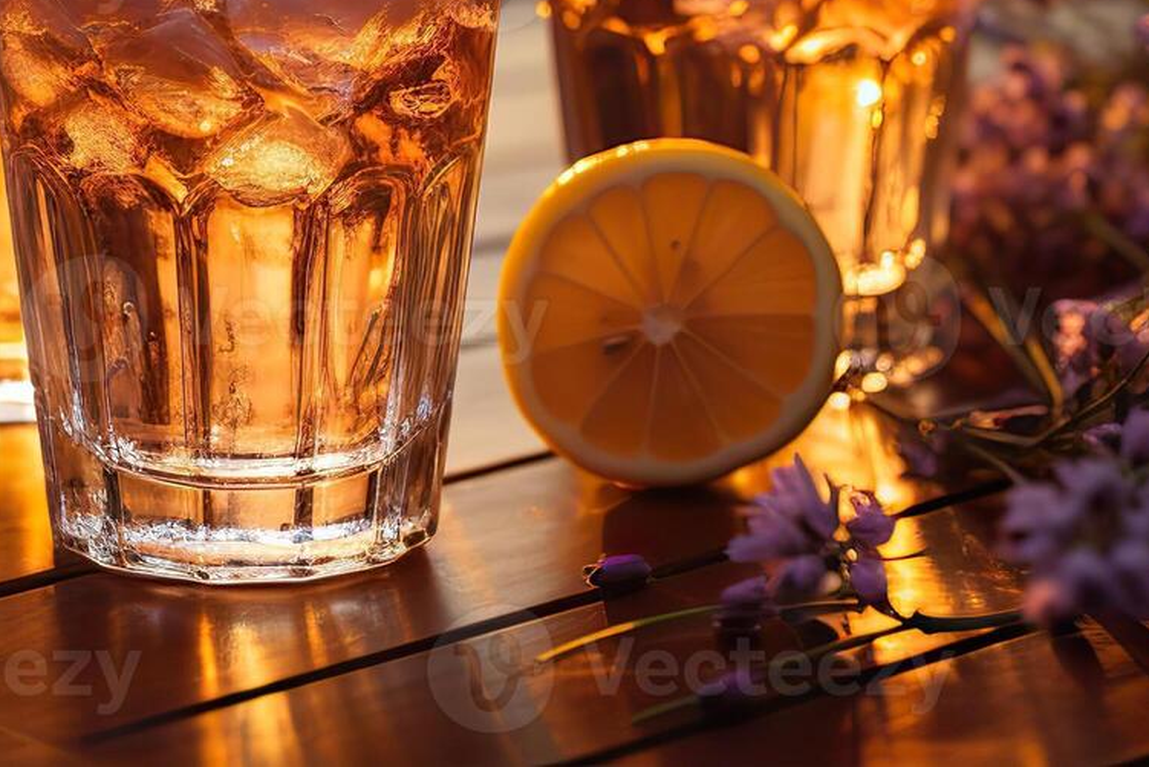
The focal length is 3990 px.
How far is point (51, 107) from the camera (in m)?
0.588
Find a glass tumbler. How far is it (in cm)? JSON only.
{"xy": [245, 135], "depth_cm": 57.8}
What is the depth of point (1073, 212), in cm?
74.1
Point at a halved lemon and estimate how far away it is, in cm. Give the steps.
Position in the image: (667, 313)
Endpoints: (589, 467), (748, 159)
Size in pixels = √((748 − 589)² + (467 − 159)²) = 347 px
Actual size ≈ 5.4 cm
Distance = focal length × actual size ÷ size in pixels = 3990 × 5.4 ÷ 347 = 62.1 cm
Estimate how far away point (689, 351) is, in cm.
61.6
